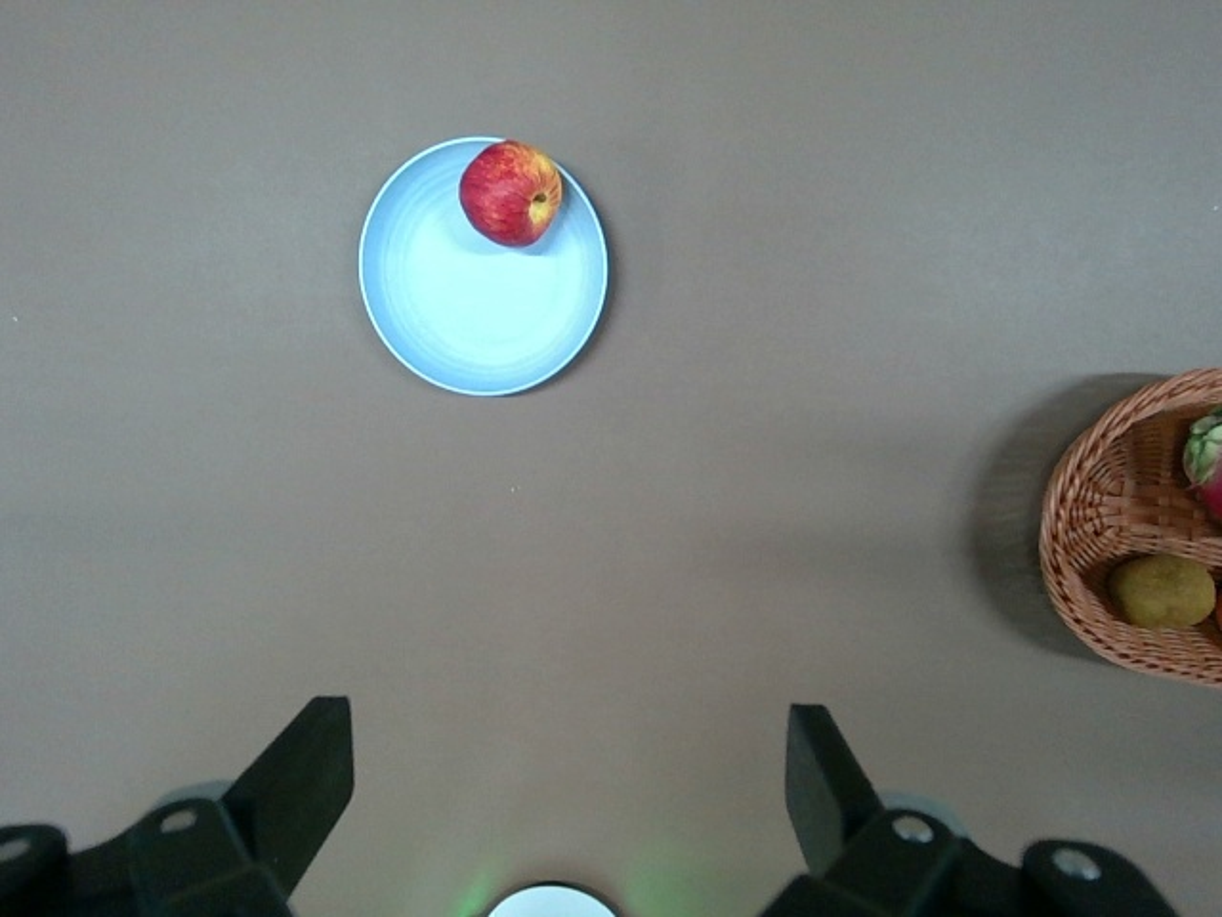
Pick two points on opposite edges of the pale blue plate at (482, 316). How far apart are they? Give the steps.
True span ≈ 19.9 cm
Edges: (367, 216), (596, 320)
Apparent span = √((596 − 367)² + (320 − 216)²) = 252 px
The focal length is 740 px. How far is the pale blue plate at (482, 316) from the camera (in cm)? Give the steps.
Distance = focal length × true span / apparent span = 740 × 19.9 / 252 = 58.4 cm
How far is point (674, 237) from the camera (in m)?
0.597
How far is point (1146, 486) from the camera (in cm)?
60.0
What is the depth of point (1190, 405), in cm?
57.4
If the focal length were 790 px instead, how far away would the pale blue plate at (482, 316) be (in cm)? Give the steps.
Distance = focal length × true span / apparent span = 790 × 19.9 / 252 = 62.4 cm
